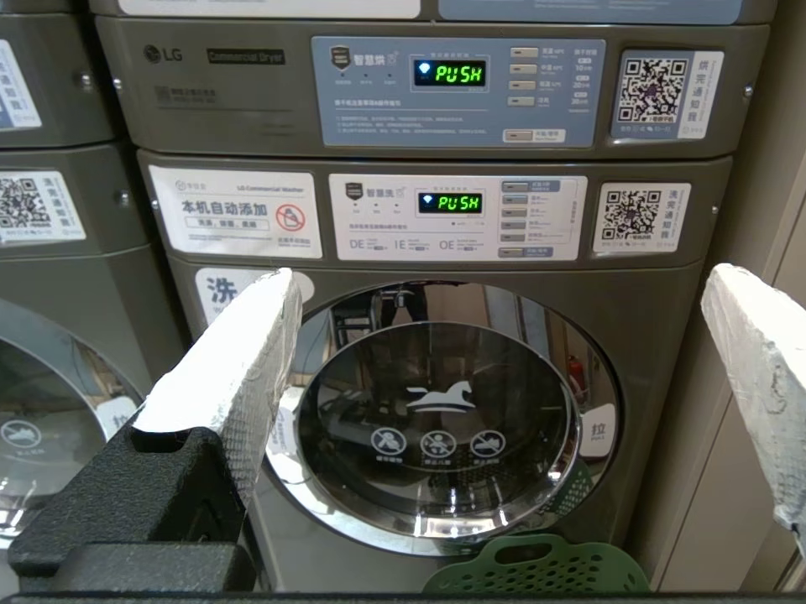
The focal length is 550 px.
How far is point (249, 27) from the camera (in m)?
0.513
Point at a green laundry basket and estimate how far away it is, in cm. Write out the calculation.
Pixel: (567, 569)
Edge pixels: (455, 564), (636, 563)
Apparent size = sqrt((636 - 455)**2 + (564 - 563)**2) = 181 px
Physical size ~ 31.6 cm
Distance from the camera = focal length * physical size / apparent size = 550 * 31.6 / 181 = 96.0 cm
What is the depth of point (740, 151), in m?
0.658
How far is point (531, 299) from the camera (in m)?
0.693
